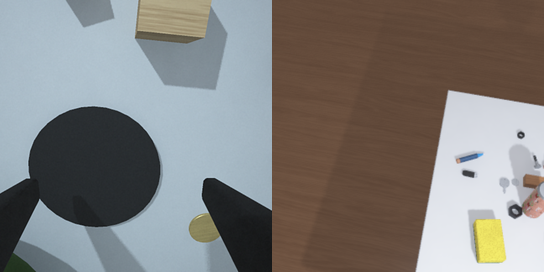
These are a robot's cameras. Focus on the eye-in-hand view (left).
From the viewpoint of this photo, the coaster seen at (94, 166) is 0.146 m away.
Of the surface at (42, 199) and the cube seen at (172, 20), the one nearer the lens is the cube seen at (172, 20).
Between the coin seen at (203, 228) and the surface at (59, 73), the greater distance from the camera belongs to the coin seen at (203, 228).
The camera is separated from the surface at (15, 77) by 0.131 m.
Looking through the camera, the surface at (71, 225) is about 0.165 m away.
